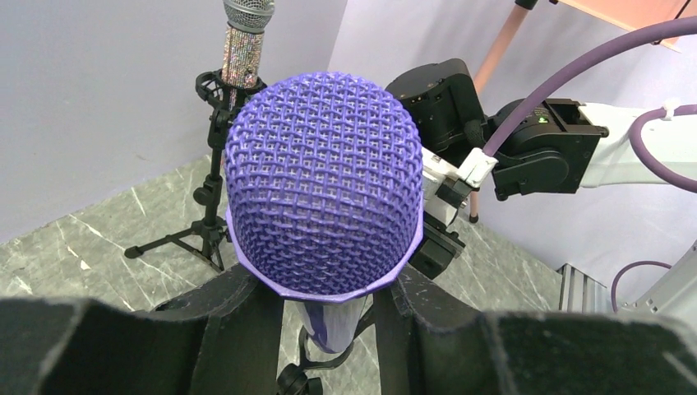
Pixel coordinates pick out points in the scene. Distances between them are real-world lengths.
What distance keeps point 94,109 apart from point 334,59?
550 millimetres

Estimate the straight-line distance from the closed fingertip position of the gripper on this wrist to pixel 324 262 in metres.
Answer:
0.07

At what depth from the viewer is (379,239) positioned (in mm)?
76

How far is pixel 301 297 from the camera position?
0.08 metres

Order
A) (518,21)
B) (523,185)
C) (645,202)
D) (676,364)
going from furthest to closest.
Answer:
(645,202), (518,21), (523,185), (676,364)

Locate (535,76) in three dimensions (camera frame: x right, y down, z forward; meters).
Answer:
(0.352, -0.232, 0.660)

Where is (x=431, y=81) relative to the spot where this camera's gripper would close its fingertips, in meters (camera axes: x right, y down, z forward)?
(0.071, -0.107, 0.122)

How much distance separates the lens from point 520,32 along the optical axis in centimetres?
64.3

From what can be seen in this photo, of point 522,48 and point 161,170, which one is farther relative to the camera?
point 522,48

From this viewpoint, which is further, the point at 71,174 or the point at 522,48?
the point at 522,48

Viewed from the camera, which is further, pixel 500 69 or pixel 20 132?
pixel 500 69

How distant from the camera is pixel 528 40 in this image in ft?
2.10

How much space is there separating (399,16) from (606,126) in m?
0.58

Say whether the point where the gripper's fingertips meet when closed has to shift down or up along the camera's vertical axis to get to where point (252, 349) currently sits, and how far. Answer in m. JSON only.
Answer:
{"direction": "down", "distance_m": 0.018}

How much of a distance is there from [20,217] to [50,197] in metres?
0.04

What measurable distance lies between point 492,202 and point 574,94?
27.1 cm

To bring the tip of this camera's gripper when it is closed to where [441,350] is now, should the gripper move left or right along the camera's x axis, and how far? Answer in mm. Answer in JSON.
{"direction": "right", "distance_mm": 19}

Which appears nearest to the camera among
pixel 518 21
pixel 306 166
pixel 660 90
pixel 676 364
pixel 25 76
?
pixel 676 364

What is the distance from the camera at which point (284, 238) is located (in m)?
0.07

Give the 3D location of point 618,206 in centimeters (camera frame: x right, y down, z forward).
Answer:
(52.9, 1.4, 68.5)

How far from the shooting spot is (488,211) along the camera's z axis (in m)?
0.82

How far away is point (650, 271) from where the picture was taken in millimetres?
708

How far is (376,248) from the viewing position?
0.08 meters

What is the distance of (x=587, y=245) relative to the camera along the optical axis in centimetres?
75.0

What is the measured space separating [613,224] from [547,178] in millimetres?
571

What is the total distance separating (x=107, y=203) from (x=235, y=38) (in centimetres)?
34.2

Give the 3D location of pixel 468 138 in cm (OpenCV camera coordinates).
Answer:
(9.8, -4.9, 28.6)
